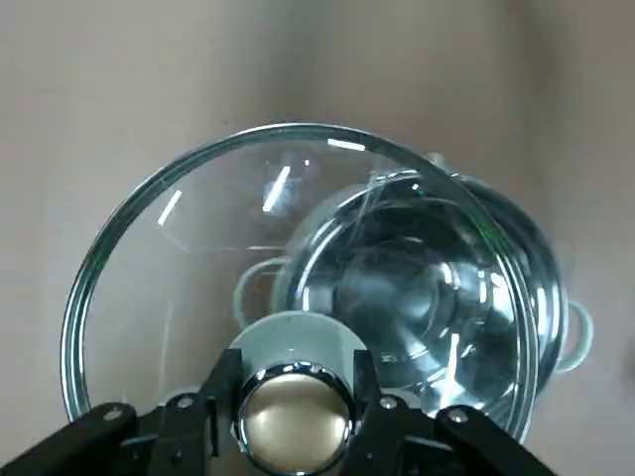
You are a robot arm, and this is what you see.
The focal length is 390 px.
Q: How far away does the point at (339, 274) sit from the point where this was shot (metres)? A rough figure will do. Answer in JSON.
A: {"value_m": 0.25}
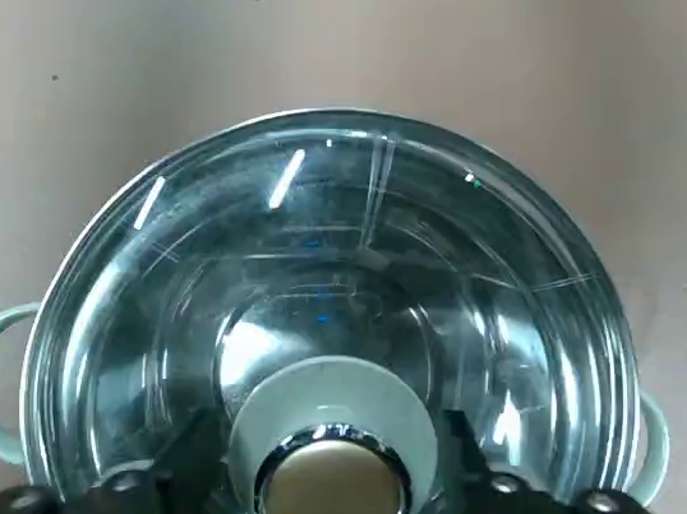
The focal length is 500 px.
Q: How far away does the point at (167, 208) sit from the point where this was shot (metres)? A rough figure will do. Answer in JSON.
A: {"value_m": 0.20}
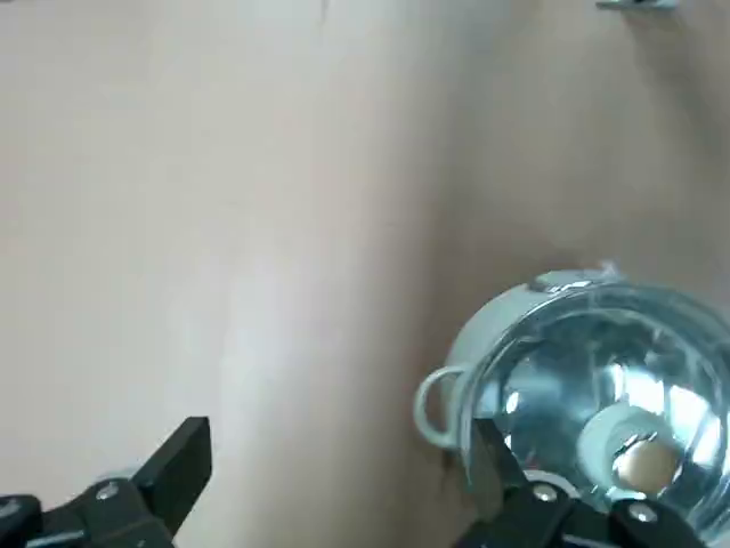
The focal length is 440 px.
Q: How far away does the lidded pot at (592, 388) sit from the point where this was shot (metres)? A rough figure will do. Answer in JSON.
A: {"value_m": 0.40}
